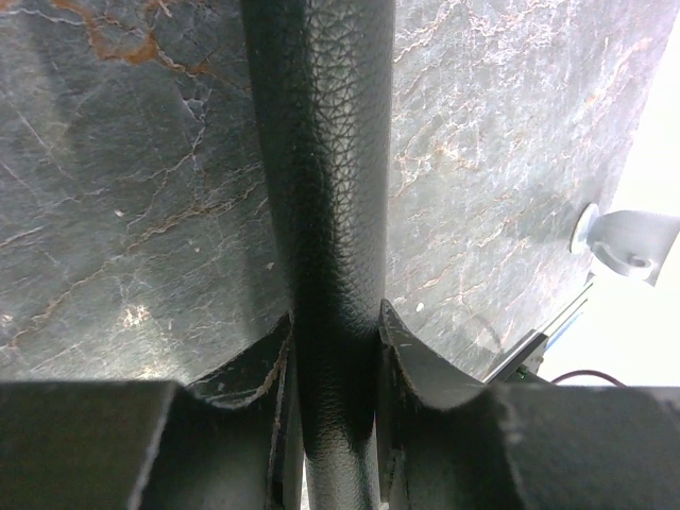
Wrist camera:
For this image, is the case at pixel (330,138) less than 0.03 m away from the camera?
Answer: no
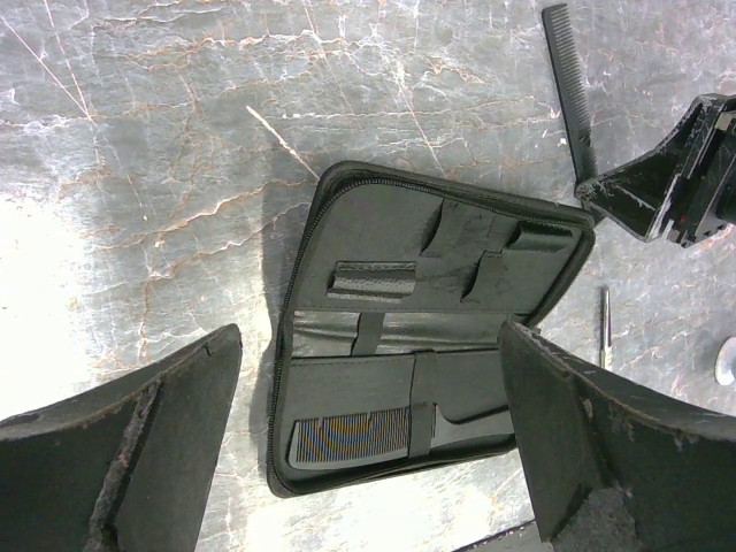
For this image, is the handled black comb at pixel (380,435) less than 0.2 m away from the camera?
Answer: no
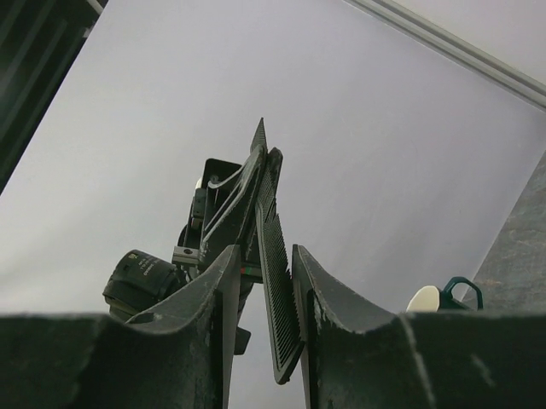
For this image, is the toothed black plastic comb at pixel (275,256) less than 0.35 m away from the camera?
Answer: yes
